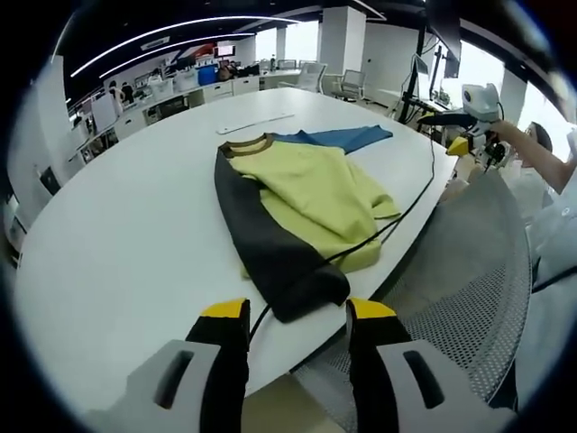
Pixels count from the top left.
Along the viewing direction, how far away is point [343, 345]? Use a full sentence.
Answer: The distance between the lens and point [343, 345] is 6.9 inches.
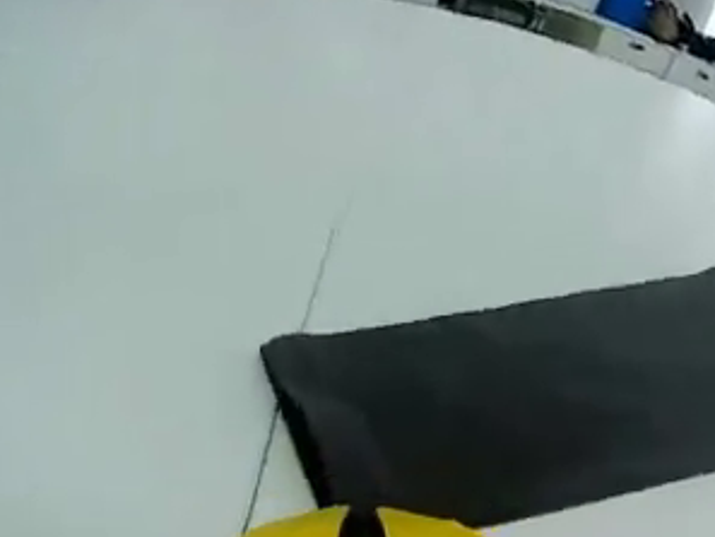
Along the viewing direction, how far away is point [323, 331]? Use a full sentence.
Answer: The distance between the lens and point [323, 331] is 8.0 inches.
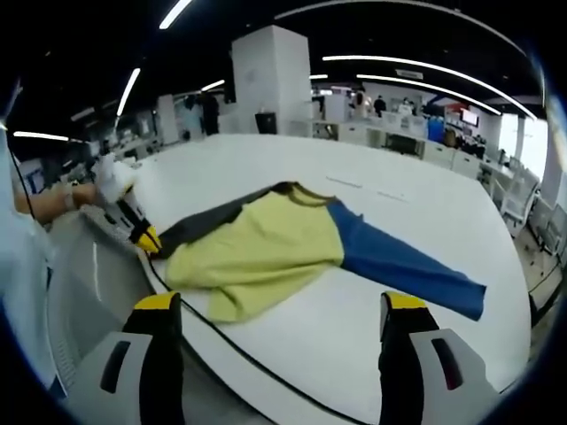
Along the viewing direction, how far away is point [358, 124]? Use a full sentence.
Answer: The distance between the lens and point [358, 124] is 83.4 inches.
